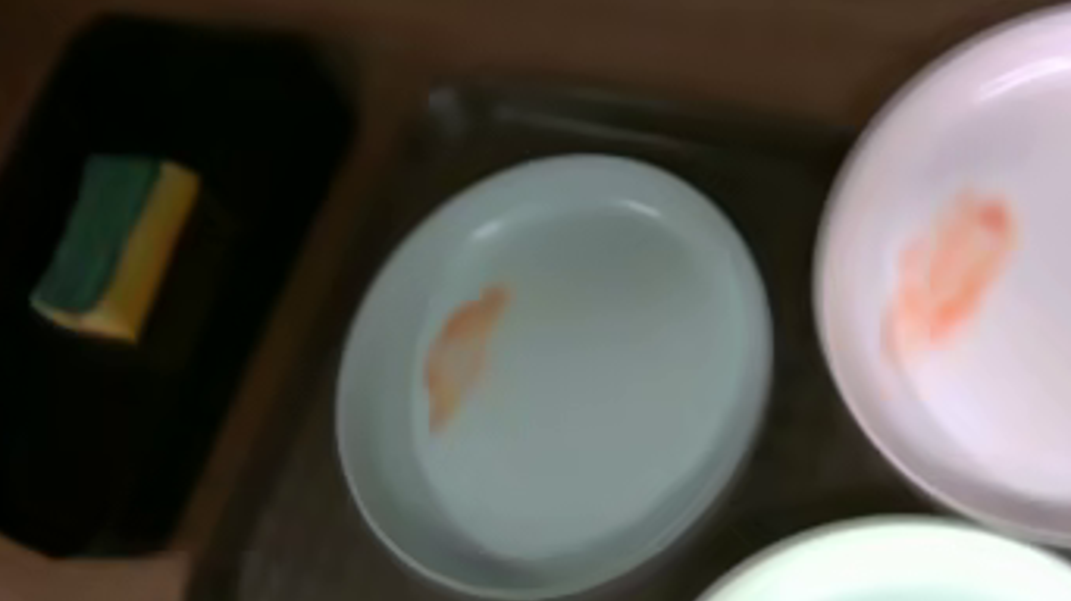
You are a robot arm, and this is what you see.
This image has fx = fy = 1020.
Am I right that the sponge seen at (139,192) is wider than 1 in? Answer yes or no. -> yes
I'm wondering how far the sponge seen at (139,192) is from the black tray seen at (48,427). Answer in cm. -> about 13.1 cm
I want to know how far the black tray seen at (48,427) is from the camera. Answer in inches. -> about 20.7 in
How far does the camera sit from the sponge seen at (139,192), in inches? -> about 20.2 in
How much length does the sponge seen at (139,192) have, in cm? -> about 9.5 cm
